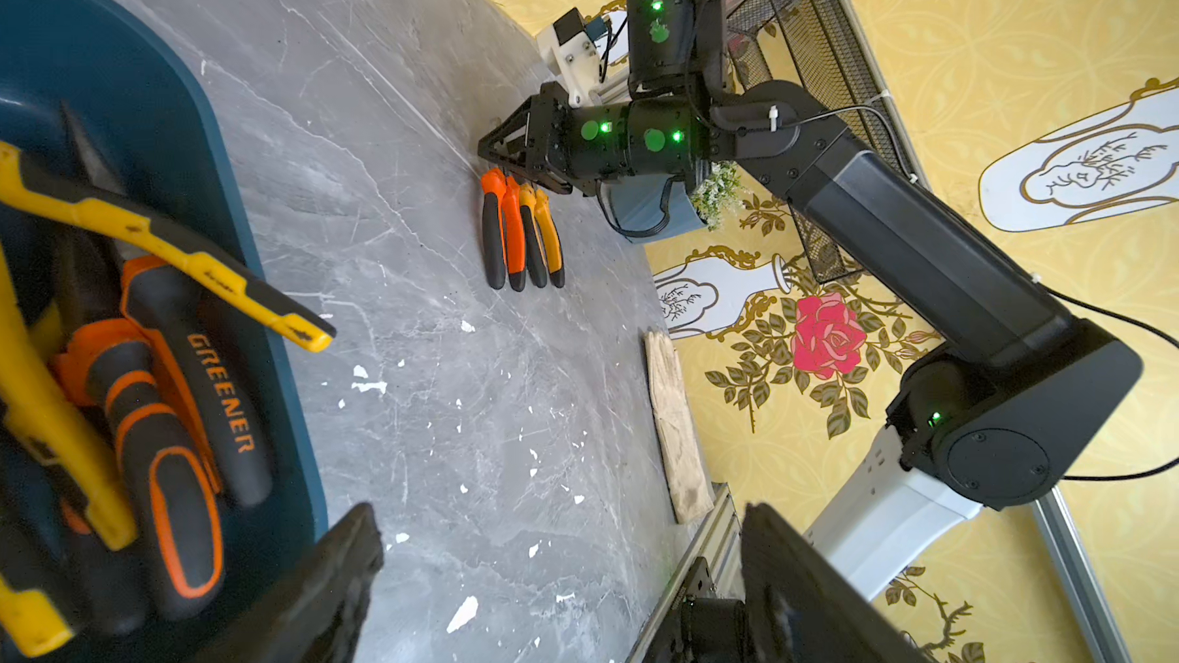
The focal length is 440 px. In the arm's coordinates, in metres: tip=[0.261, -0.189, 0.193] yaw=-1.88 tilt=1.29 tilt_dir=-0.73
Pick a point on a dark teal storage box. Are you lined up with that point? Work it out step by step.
Dark teal storage box: pixel (93, 68)
Going straight down, the gripper lands at: (225, 561)
Gap right in the image ≈ -0.113 m
Gap up in the image ≈ 0.151 m
Image right, in the arm's axes = (cos(yaw), sin(yaw)) = (cos(-1.88), sin(-1.88)) = (-0.304, -0.953)
Image up, in the arm's axes = (-sin(yaw), cos(yaw)) = (0.953, -0.304)
Move = gap right × image right + gap up × image up = -0.113 × (-0.304, -0.953) + 0.151 × (0.953, -0.304) = (0.178, 0.062) m
New position = tip + move = (0.261, -0.189) + (0.178, 0.062) = (0.439, -0.127) m
Distance to move = √(0.178² + 0.062²) = 0.188 m
Lined up (within 0.02 m)? 0.188 ≥ 0.02, so no
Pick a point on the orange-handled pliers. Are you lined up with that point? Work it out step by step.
Orange-handled pliers: pixel (504, 232)
Going straight down, the gripper lands at: (225, 561)
Gap right in the image ≈ 0.146 m
Gap up in the image ≈ 0.258 m
Image right, in the arm's axes = (cos(yaw), sin(yaw)) = (cos(-1.88), sin(-1.88)) = (-0.304, -0.953)
Image up, in the arm's axes = (-sin(yaw), cos(yaw)) = (0.953, -0.304)
Move = gap right × image right + gap up × image up = 0.146 × (-0.304, -0.953) + 0.258 × (0.953, -0.304) = (0.201, -0.218) m
New position = tip + move = (0.261, -0.189) + (0.201, -0.218) = (0.462, -0.407) m
Distance to move = √(0.201² + (-0.218)²) = 0.297 m
Lined up (within 0.02 m)? 0.297 ≥ 0.02, so no
